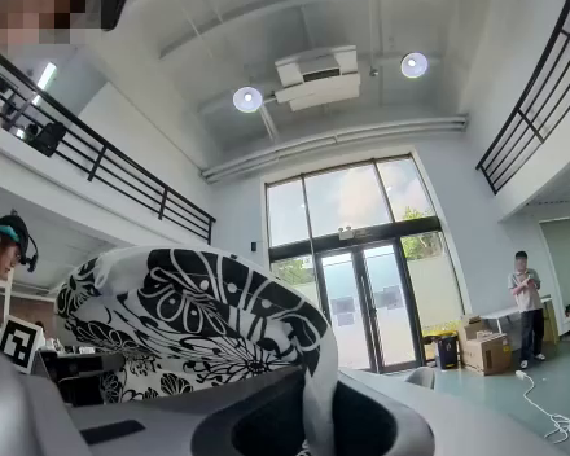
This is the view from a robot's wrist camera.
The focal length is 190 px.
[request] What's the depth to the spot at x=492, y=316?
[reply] 5 feet
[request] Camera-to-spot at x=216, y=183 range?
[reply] 16 feet
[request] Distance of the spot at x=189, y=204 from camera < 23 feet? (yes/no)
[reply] yes
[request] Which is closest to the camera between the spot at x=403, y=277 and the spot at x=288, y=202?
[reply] the spot at x=403, y=277
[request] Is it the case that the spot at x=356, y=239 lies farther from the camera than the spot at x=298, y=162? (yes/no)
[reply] no
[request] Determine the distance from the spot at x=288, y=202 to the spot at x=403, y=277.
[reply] 9 feet
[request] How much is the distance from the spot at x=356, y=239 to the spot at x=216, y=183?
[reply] 12 feet
